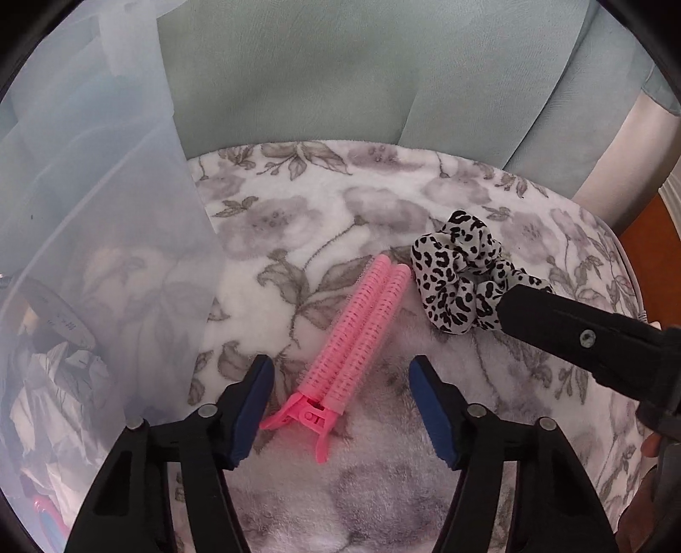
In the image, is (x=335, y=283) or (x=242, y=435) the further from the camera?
(x=335, y=283)

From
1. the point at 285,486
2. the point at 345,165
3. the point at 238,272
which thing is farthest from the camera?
the point at 345,165

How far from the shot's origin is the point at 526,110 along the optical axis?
12.7 centimetres

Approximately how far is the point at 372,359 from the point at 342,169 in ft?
0.50

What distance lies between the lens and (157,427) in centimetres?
6.5

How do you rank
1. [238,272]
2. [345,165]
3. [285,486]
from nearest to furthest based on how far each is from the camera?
[285,486] → [238,272] → [345,165]

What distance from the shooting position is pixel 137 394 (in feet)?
0.26

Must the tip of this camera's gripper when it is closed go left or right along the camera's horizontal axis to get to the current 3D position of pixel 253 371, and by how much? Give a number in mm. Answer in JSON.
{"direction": "left", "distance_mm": 34}

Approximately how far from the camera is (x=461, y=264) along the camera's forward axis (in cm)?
12.4

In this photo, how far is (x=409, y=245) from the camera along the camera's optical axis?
164 mm

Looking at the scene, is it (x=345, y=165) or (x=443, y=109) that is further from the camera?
(x=345, y=165)

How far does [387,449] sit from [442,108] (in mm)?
226

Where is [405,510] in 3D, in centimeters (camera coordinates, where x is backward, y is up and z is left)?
(-9.1, -10.7, -3.2)

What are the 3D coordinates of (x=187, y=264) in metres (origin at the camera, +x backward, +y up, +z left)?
(-0.114, 0.014, 0.076)

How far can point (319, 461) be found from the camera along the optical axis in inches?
4.09

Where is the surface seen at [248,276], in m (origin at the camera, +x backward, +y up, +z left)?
(-0.153, 0.009, 0.055)

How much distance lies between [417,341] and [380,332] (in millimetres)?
28

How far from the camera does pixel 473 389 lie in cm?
12.1

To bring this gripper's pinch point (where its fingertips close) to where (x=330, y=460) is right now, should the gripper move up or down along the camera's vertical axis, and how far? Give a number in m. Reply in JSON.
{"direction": "down", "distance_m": 0.045}

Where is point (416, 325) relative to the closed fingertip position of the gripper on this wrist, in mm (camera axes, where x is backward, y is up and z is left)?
(-8, 16, -43)

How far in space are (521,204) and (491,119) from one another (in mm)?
88

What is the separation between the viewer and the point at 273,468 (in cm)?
10.2

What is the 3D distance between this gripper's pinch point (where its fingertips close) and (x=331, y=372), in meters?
0.02

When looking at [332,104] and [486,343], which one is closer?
[486,343]

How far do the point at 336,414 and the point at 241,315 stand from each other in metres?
0.08

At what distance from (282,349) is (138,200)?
99 millimetres

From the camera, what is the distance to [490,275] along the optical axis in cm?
12.8
